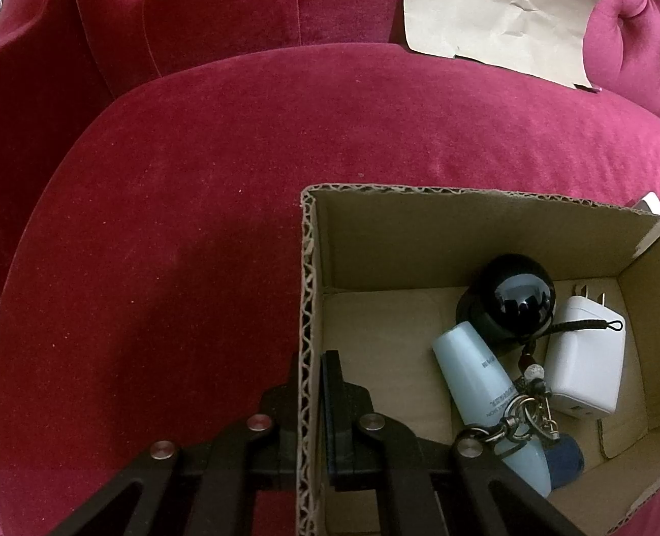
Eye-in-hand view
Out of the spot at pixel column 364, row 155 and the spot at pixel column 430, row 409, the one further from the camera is the spot at pixel column 364, row 155.
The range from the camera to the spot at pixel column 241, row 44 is 29.9 cm.
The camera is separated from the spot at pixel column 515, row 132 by 21.0 cm.
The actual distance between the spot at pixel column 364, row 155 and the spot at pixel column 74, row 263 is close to 20.8 cm.
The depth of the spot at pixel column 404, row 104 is 22.3 cm.
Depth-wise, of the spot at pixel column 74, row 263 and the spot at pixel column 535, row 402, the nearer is the spot at pixel column 535, row 402.
